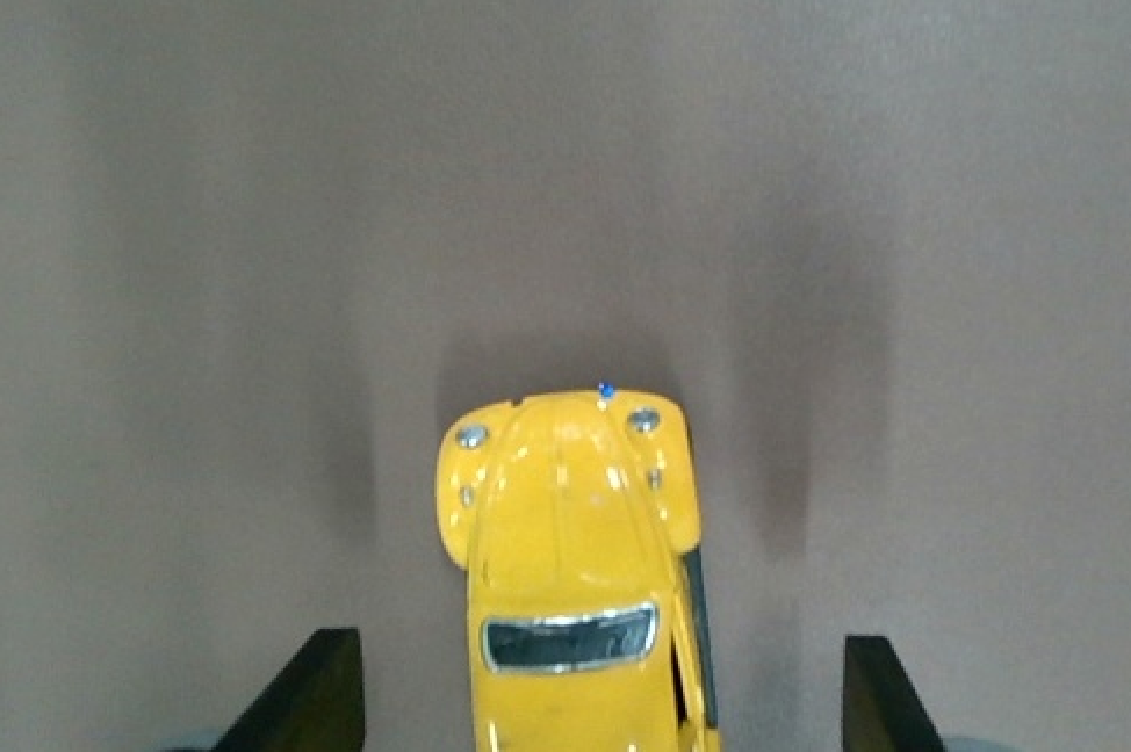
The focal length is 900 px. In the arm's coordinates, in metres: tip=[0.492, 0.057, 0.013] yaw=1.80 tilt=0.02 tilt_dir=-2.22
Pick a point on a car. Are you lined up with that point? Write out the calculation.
Car: pixel (586, 667)
Going straight down, the gripper lands at: (610, 660)
Offset right in the picture ≈ -0.002 m
Offset up in the picture ≈ 0.008 m
Picture right, in the arm's axes = (cos(yaw), sin(yaw)) = (cos(1.80), sin(1.80)) = (-0.227, 0.974)
Picture up, in the arm's axes = (-sin(yaw), cos(yaw)) = (-0.974, -0.227)
Move = offset right × picture right + offset up × picture up = -0.002 × (-0.227, 0.974) + 0.008 × (-0.974, -0.227) = (-0.007, -0.004) m
New position = tip + move = (0.492, 0.057) + (-0.007, -0.004) = (0.485, 0.053) m
Distance to move = √((-0.007)² + (-0.004)²) = 0.008 m
Lined up (within 0.02 m)? 0.008 < 0.02, so yes
